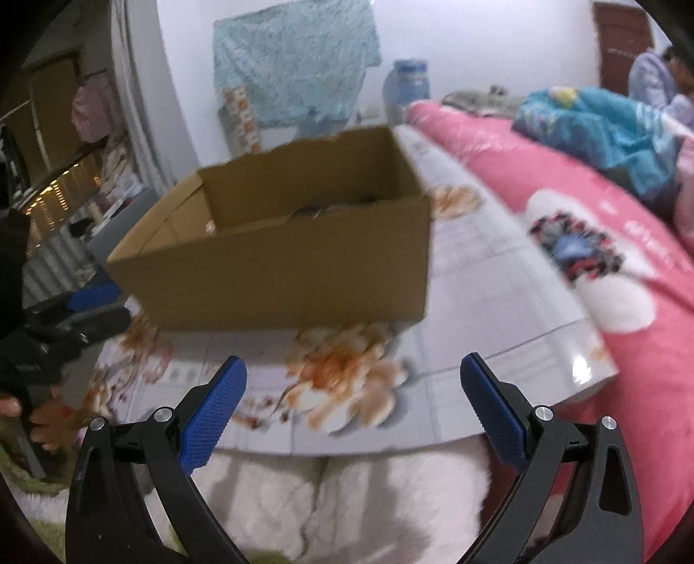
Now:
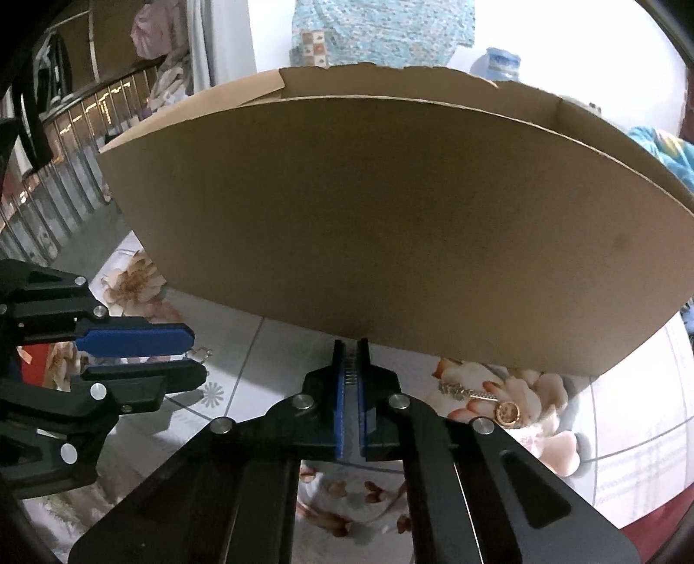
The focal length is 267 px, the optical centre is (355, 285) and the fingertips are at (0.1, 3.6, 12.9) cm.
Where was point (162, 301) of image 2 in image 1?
[158, 339]
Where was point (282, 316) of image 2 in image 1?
[224, 328]
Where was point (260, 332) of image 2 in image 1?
[211, 339]
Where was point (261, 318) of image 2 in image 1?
[211, 333]
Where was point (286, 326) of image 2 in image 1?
[227, 333]
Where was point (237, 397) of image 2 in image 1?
[203, 372]
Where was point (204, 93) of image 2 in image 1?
[152, 209]
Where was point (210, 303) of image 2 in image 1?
[184, 332]
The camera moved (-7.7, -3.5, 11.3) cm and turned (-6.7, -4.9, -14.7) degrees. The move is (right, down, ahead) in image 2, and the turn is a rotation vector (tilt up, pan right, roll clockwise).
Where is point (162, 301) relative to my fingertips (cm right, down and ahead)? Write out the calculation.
Match in image 1: (158, 339)
Lens distortion: large, but it has little effect on this depth
With the camera's turn undone = (158, 339) rotated by (6.7, 4.9, 14.7) degrees = (189, 260)
Shift in y = 260 - 301 = -41 px
Pixels from centre = 260 - 285 = -25 px
Depth = (focal length * move down - pixels from centre * move ahead) / shift = (267 * (-3.5) - (-25) * 11.3) / (-41) = (-934.5 - (-282.5)) / (-41) = -652 / (-41) = 15.9 cm
Right of the camera ≈ -14.2 cm
Down from the camera ≈ 1.2 cm
Offset = (right, down, depth) - fingertips = (-14.2, 1.2, 15.9) - (0.1, 3.6, 12.9) = (-14.3, -2.4, 3.0) cm
Between the fingers? no
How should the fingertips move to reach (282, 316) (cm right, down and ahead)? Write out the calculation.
Match in image 1: (224, 328)
Lens distortion: small
With the camera's turn undone = (224, 328) rotated by (6.7, 4.9, 14.7) degrees = (249, 266)
Shift in y = 266 - 316 = -50 px
Pixels from centre = 266 - 285 = -19 px
Depth = (focal length * move down - pixels from centre * move ahead) / shift = (267 * (-3.5) - (-19) * 11.3) / (-50) = (-934.5 - (-214.7)) / (-50) = -719.8 / (-50) = 14.4 cm
Right of the camera = (x - centre x) * depth / focal length = (282 - 355) * 14.4 / 267 = -3.9 cm
Down from the camera = (y - centre y) * depth / focal length = (316 - 285) * 14.4 / 267 = 1.7 cm
Offset = (right, down, depth) - fingertips = (-3.9, 1.7, 14.4) - (0.1, 3.6, 12.9) = (-4.0, -1.9, 1.5) cm
Between the fingers? no
